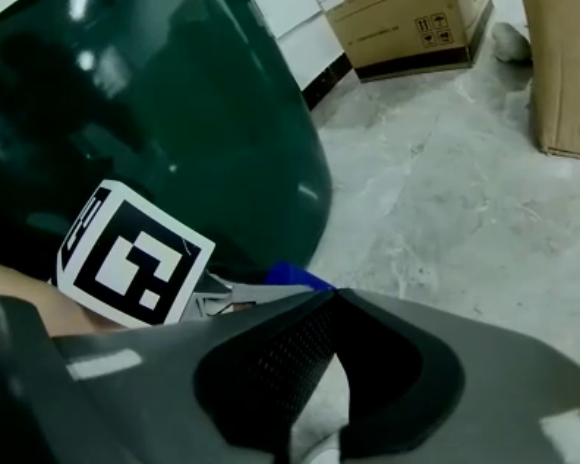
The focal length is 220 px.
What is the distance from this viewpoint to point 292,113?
320 millimetres

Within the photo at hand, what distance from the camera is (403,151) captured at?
16.42 inches

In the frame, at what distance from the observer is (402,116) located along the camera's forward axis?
1.561 feet

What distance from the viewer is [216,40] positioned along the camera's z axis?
0.685ft

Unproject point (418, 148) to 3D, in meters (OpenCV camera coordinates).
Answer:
(0.268, -0.171, 0.392)

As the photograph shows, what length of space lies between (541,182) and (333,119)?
2.144ft

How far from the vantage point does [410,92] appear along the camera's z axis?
1.644 ft

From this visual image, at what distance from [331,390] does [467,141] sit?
0.489 metres

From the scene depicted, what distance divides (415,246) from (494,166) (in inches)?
7.92

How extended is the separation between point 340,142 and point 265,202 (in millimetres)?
378

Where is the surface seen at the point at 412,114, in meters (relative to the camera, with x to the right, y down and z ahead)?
(0.306, -0.295, 0.454)

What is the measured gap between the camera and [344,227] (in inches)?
16.71

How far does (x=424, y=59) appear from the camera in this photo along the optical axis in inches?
18.30

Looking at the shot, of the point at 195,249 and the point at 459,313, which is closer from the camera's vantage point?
the point at 195,249

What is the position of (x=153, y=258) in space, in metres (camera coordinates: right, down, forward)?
(-0.074, 0.016, 0.118)

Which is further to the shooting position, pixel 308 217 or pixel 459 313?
pixel 308 217

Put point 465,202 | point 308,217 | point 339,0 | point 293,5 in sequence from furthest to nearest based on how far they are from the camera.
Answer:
point 293,5, point 339,0, point 308,217, point 465,202

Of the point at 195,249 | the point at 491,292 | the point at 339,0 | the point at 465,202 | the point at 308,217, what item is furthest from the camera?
the point at 339,0

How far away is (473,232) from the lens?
10.00 inches

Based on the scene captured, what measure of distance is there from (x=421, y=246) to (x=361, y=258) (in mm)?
103

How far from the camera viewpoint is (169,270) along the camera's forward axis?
12.3 centimetres

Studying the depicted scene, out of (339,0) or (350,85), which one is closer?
(339,0)

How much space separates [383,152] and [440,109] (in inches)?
7.47
